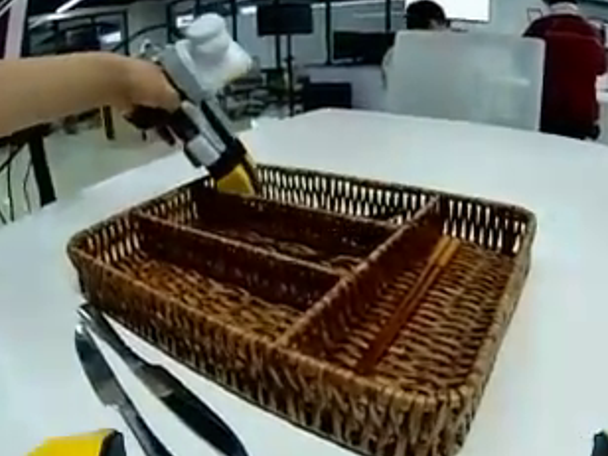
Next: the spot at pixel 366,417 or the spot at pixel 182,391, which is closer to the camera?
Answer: the spot at pixel 366,417
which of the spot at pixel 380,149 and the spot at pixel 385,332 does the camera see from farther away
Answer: the spot at pixel 380,149
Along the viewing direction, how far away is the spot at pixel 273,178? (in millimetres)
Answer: 492 mm
